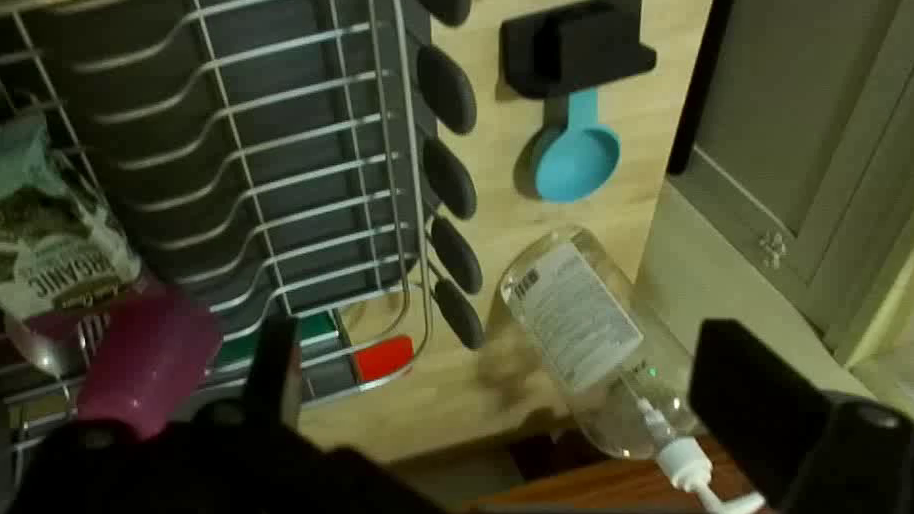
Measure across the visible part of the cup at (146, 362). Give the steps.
True size ~ 6.7 cm
Endpoints: (100, 343), (199, 384)
Size in pixels = sqrt((199 - 100)**2 + (384 - 343)**2) = 107 px
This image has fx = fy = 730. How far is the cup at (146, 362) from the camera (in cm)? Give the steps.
Depth = focal length * true size / size in pixels = 730 * 6.7 / 107 = 45.7 cm
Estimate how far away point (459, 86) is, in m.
0.367
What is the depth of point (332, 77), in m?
0.461
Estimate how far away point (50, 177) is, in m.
0.373
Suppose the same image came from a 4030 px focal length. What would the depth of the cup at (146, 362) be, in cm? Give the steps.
Depth = focal length * true size / size in pixels = 4030 * 6.7 / 107 = 252.3 cm
